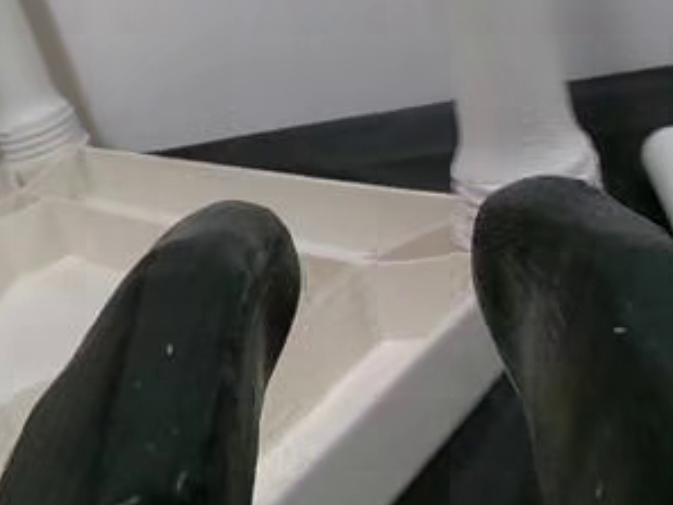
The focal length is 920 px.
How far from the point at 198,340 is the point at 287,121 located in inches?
20.95

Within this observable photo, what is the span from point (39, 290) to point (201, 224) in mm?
397

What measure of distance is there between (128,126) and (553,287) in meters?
0.574

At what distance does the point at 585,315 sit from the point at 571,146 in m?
0.261

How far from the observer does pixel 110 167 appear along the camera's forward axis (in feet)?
1.556

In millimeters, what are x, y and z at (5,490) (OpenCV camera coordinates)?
(-23, 16, 65)

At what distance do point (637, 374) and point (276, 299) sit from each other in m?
0.032

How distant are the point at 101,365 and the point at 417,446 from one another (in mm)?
201

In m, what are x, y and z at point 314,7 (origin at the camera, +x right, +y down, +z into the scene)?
(-0.014, -0.150, 0.554)

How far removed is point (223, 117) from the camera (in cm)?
60.5

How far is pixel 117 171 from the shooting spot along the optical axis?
47.0 centimetres

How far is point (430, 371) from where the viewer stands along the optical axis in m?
0.258

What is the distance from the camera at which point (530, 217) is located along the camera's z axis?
0.091m

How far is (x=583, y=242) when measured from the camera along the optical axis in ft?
0.264

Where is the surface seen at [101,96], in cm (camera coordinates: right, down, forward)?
(-16.2, -10.7, 62.1)

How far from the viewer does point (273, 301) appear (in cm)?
8.3

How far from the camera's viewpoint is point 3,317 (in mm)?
445

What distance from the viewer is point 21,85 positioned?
0.543m
